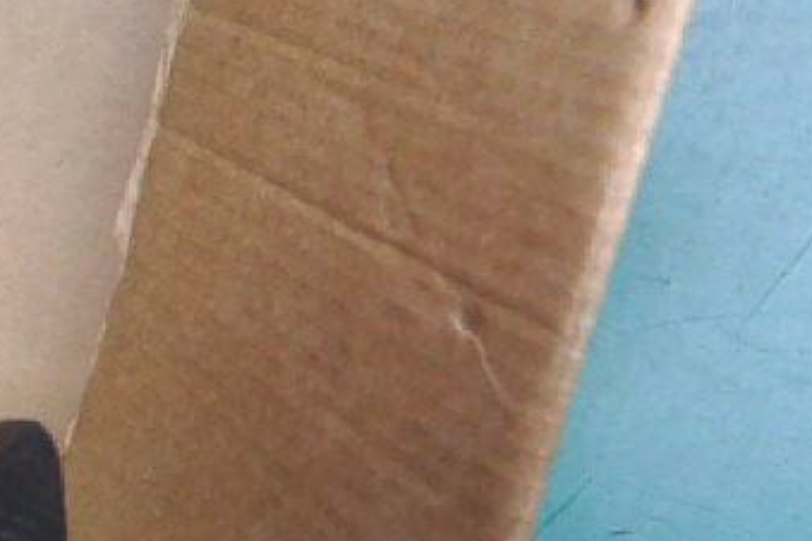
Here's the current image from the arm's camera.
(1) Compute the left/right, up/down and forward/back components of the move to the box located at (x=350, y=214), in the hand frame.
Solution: Left: 0.014 meters; up: 0.013 meters; forward: 0.052 meters.
